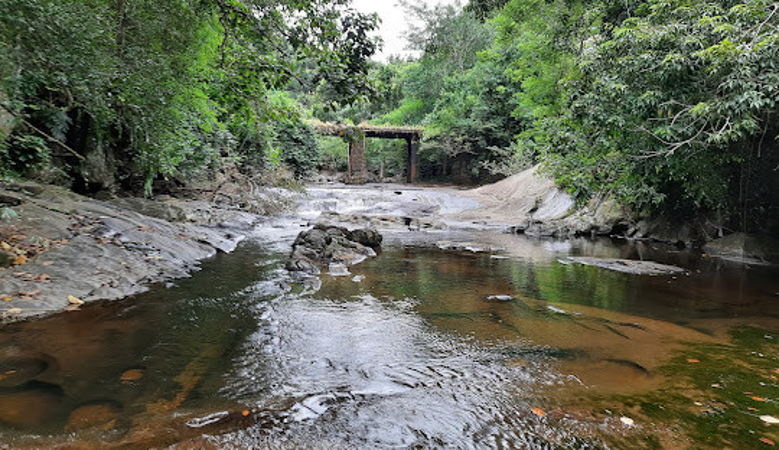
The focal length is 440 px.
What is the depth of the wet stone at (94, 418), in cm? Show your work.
Edge pixels: (67, 419), (118, 413)
Real size ≈ 28.7 cm
Size in pixels = sqrt((118 - 67)^2 + (419 - 413)^2) = 51 px
Distance = focal length * real size / size in pixels = 440 * 28.7 / 51 = 247.6 cm
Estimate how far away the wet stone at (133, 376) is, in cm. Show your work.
Edge pixels: (120, 375), (143, 375)
Real size ≈ 15.9 cm
Size in pixels = 143 - 120 = 23 px
Distance = focal length * real size / size in pixels = 440 * 15.9 / 23 = 304.2 cm
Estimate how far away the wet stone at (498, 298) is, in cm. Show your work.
Edge pixels: (487, 297), (513, 298)
Real size ≈ 34.2 cm
Size in pixels = sqrt((513 - 487)^2 + (298 - 297)^2) = 26 px
Distance = focal length * real size / size in pixels = 440 * 34.2 / 26 = 578.8 cm
